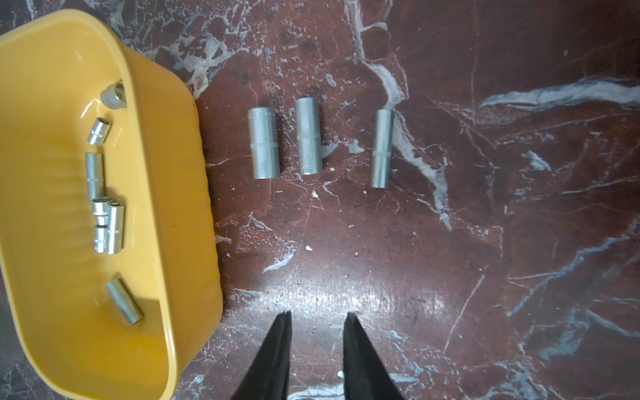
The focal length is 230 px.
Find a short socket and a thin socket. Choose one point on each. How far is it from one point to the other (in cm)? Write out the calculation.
Short socket: pixel (101, 128), depth ~ 20.6 cm
Thin socket: pixel (307, 114), depth ~ 15.1 cm
Offset across the image ~ 19.2 cm
Depth offset = 20.6 - 15.1 = 5.5 cm
Distance = sqrt(offset across the image**2 + depth offset**2) = sqrt(19.2**2 + 5.5**2) = 20.0 cm
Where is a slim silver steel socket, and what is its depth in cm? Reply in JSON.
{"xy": [381, 160], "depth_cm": 14.7}
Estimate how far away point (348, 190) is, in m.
0.165
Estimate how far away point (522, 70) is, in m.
0.130
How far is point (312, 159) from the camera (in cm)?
15.5
